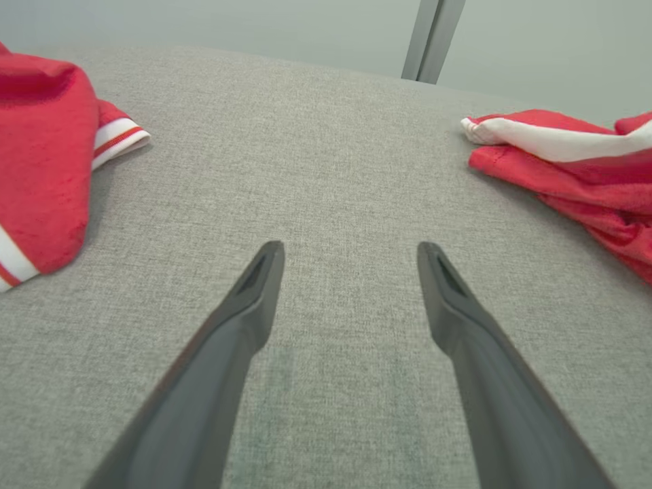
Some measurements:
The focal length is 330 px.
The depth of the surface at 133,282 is 6.0 in.
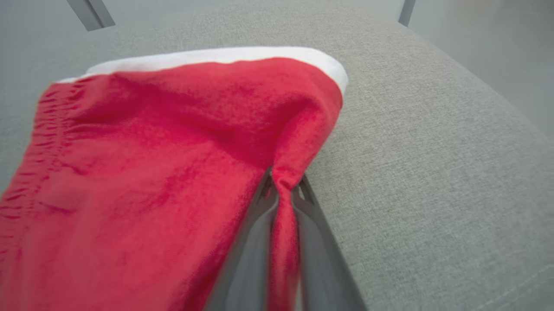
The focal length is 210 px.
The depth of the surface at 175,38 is 10.2 in.
